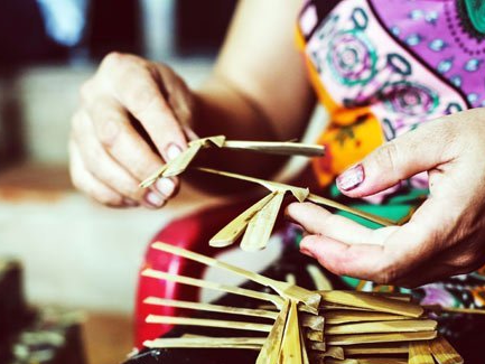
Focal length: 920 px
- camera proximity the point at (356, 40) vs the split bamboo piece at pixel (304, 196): The split bamboo piece at pixel (304, 196)
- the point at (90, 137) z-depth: 58 cm
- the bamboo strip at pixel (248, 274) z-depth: 52 cm
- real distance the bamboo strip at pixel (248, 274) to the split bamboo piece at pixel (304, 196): 7 cm
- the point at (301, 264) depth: 61 cm
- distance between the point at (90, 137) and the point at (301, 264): 16 cm
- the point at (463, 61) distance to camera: 54 cm
